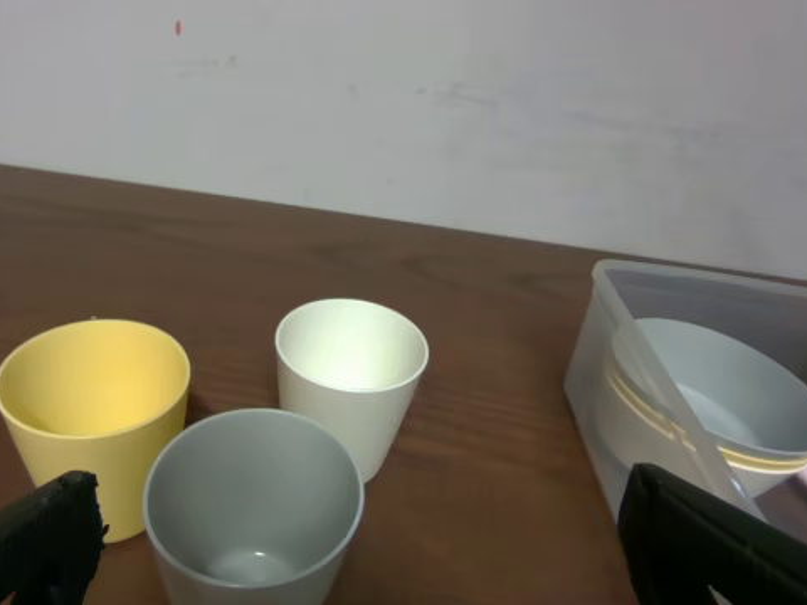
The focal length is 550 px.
Q: Sweeping a vertical line from the image's left edge toward its right, would it reach the yellow cup at (94, 378) before the grey cup at (254, 488)?
Options: no | yes
A: yes
Q: If someone said the grey cup at (254, 488) is to the right of the yellow cup at (94, 378) in this photo, would they be right?
Options: yes | no
A: yes
